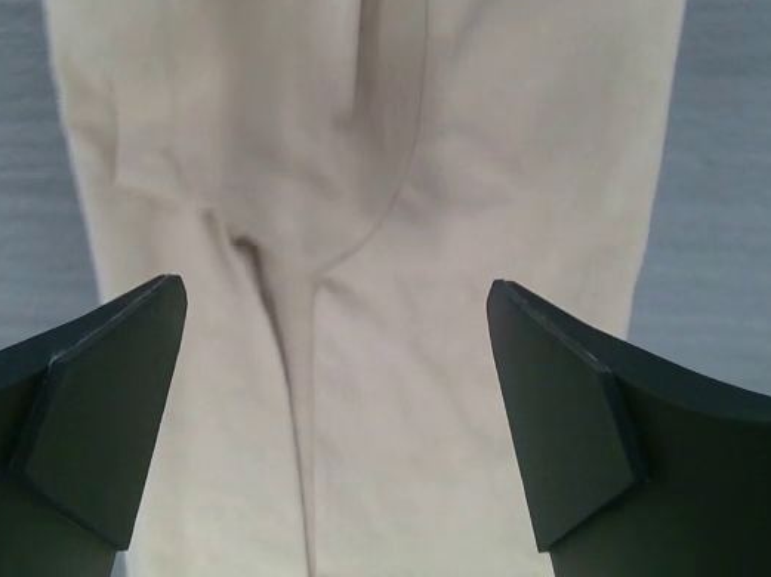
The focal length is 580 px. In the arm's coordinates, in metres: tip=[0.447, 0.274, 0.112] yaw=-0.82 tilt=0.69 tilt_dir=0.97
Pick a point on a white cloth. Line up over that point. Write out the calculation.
White cloth: pixel (361, 95)
Going straight down, the gripper lands at: (373, 222)
Error right in the picture: about -0.005 m
Error up in the picture: about 0.050 m
Picture right, in the arm's axes = (cos(yaw), sin(yaw)) = (cos(-0.82), sin(-0.82)) = (0.682, -0.731)
Picture up, in the arm's axes = (-sin(yaw), cos(yaw)) = (0.731, 0.682)
Move = error right * picture right + error up * picture up = -0.005 * (0.682, -0.731) + 0.050 * (0.731, 0.682) = (0.033, 0.038) m
Goal = tip + move = (0.447, 0.274) + (0.033, 0.038) = (0.480, 0.312) m
Distance to move = sqrt(0.033^2 + 0.038^2) = 0.050 m
Lined up already (within 0.02 m)? 0.050 >= 0.02, so no
